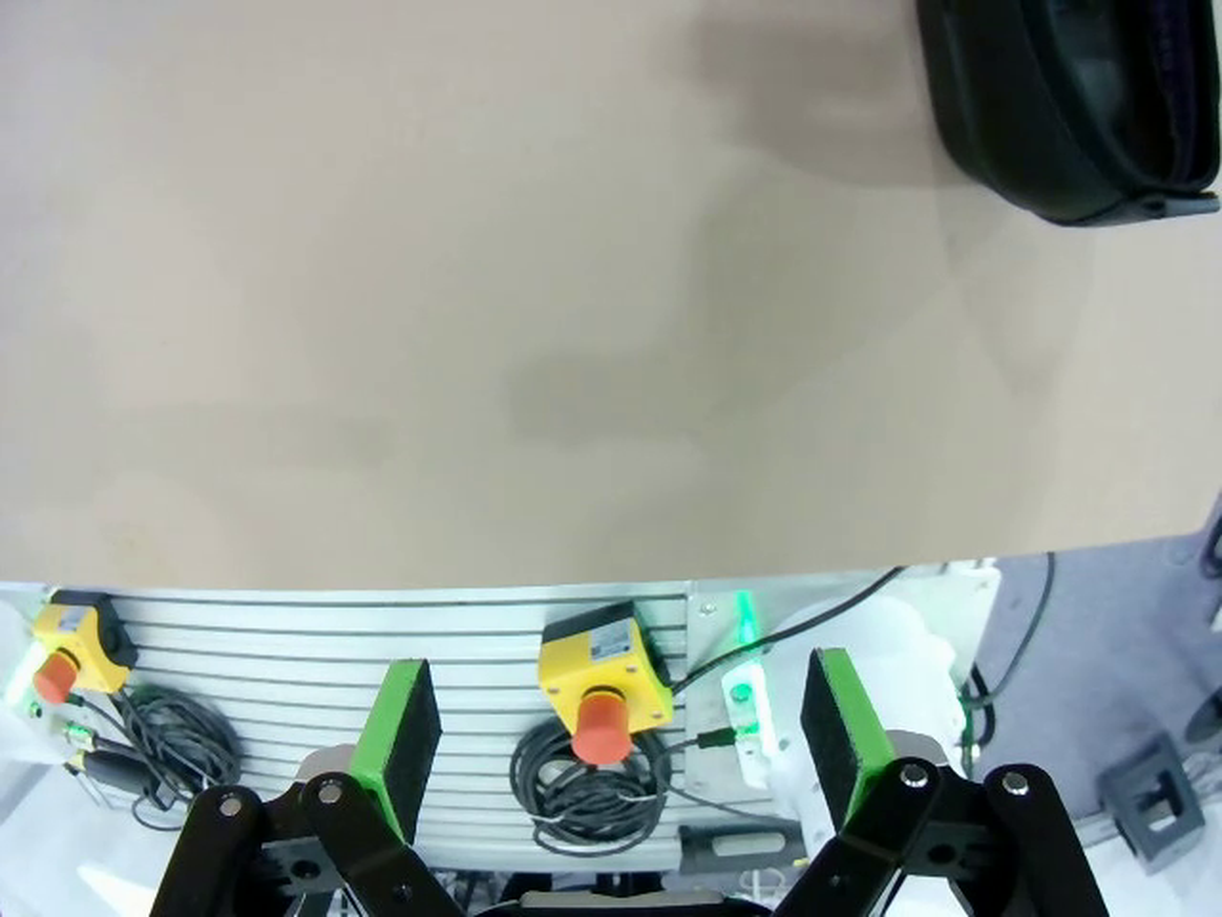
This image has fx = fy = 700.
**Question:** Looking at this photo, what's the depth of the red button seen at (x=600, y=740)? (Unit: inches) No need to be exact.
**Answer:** 17 in

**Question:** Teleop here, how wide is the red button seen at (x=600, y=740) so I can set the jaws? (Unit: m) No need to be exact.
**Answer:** 0.03 m

